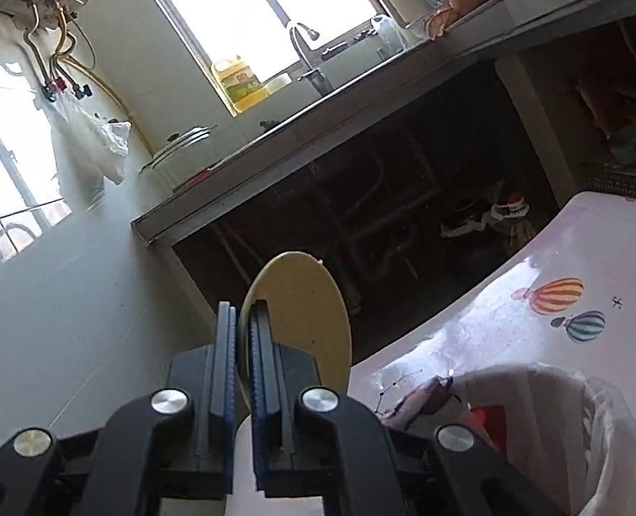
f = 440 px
Input: Is the cream spoon seen at (302, 310) more distant from the camera than 0.07 m?
A. No
B. Yes
Output: B
Input: Would you say the spot at (387, 287) lies more than 0.67 m from where the camera is?
A. No
B. Yes
Output: B
Input: How much larger is the depth of the spot at (122, 23) than that of the spot at (547, 160)?
A. 2.2 m
B. 0.4 m
C. 1.0 m
D. 0.2 m
Output: B
Input: Report the depth value at the spot at (257, 92).
A. 1.6 m
B. 3.2 m
Output: A
Input: Is it the case that the spot at (401, 249) is closer to the camera than the spot at (484, 199)?
A. No
B. Yes
Output: A
Input: Estimate how far from the lens the spot at (185, 269) is.
A. 1.1 m
B. 0.5 m
Output: A
